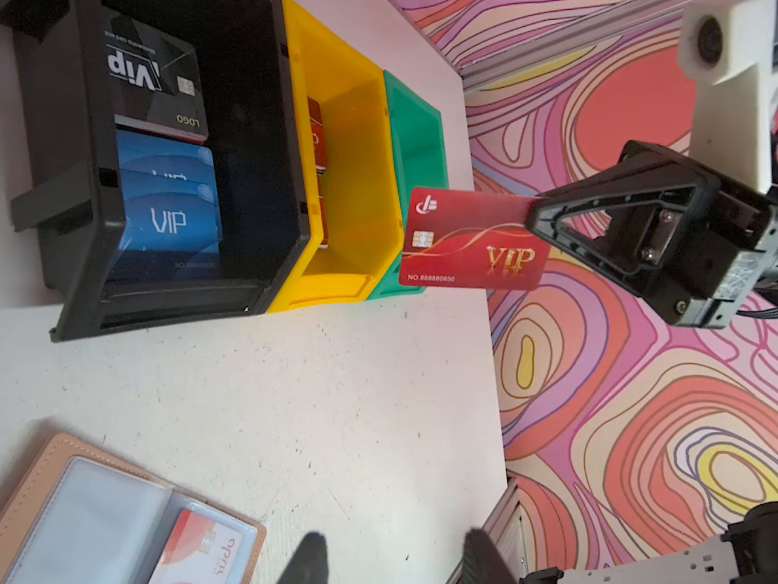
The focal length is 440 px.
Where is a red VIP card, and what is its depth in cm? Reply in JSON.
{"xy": [472, 244], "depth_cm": 23.8}
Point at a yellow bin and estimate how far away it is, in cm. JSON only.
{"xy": [359, 247], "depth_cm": 38.7}
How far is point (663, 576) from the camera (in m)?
0.416
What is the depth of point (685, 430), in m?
0.710
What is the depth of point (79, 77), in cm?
16.7
